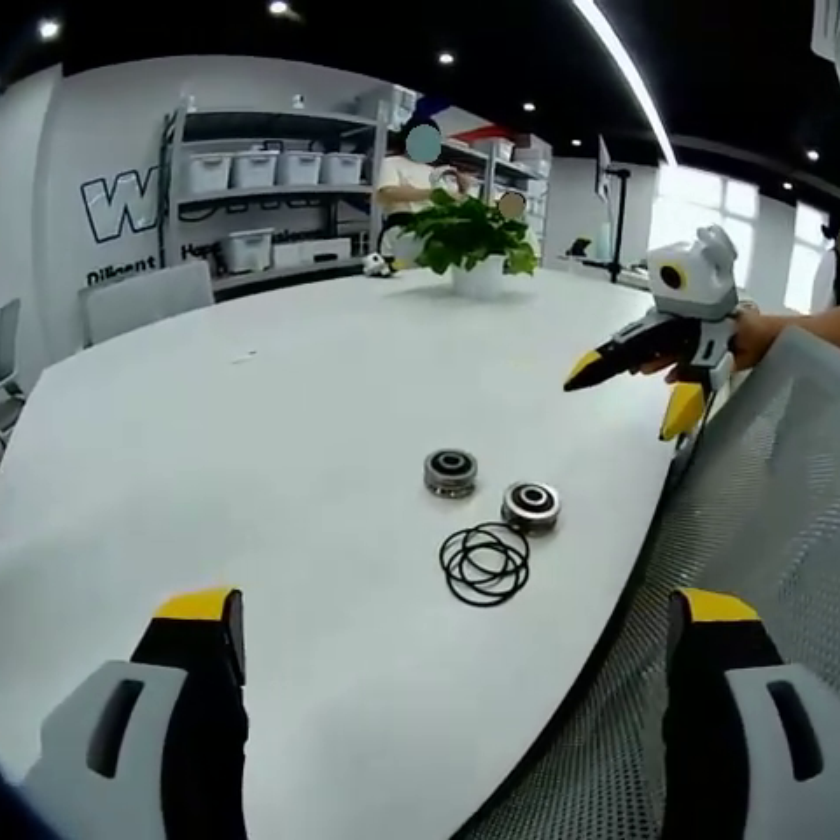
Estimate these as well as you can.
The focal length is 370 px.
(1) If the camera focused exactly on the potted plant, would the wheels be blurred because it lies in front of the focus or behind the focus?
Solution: in front of the focus
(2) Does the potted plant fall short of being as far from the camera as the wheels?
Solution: no
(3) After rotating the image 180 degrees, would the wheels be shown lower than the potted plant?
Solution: no
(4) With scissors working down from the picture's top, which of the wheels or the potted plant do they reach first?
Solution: the potted plant
